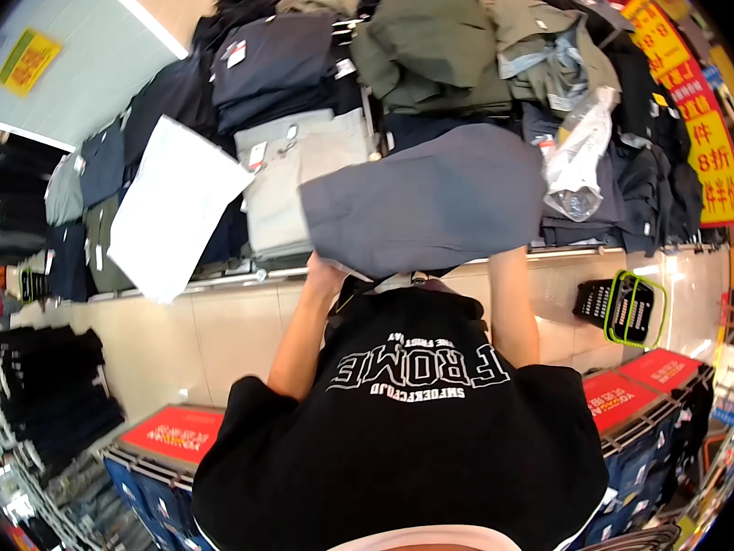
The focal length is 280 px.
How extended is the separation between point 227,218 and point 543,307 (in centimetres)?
161.7

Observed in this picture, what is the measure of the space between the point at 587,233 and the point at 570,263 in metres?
0.884

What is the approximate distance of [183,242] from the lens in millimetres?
562

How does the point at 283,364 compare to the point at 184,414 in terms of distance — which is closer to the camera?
the point at 283,364

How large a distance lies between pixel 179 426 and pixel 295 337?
1.346 meters

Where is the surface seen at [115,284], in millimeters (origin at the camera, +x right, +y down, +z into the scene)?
(-772, 26, 609)

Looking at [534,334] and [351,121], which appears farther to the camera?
[351,121]

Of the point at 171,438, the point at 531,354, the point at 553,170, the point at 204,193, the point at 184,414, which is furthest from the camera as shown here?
the point at 184,414

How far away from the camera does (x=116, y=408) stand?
135.7 cm

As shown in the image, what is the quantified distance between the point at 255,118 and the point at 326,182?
471mm

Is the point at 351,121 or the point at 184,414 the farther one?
the point at 184,414

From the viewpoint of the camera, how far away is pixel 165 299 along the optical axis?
57.6cm

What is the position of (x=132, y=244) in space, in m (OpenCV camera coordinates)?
(-0.623, -0.085, 0.557)

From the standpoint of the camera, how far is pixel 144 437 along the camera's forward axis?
905 mm

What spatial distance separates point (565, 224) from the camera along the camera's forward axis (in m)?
0.594

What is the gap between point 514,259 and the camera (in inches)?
13.15

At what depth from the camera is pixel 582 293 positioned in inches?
49.81

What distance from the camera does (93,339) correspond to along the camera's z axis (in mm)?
1417

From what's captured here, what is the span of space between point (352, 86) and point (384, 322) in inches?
23.13

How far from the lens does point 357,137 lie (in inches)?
23.18

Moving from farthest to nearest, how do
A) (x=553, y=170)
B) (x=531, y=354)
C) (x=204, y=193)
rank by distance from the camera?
(x=204, y=193) → (x=553, y=170) → (x=531, y=354)

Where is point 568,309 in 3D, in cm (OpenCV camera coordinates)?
(119.7, 19.6, 135.4)

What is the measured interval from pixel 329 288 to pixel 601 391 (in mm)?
1587
